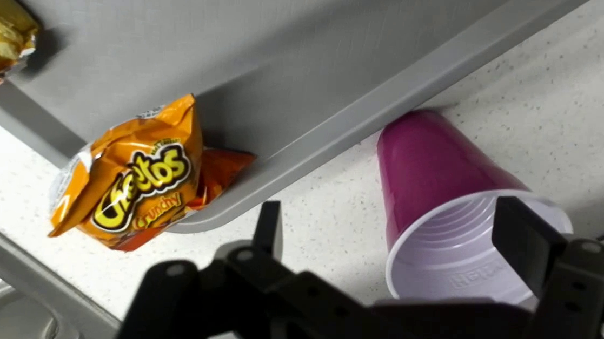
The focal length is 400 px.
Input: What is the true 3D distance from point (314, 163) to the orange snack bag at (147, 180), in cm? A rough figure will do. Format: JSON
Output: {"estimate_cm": 11}
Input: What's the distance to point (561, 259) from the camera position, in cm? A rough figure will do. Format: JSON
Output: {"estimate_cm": 11}
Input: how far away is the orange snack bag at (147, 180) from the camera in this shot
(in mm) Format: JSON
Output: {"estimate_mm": 212}
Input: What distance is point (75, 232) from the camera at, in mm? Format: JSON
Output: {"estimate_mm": 316}
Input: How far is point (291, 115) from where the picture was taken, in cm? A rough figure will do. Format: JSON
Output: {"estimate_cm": 27}
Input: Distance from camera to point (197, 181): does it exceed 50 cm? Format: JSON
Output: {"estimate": false}
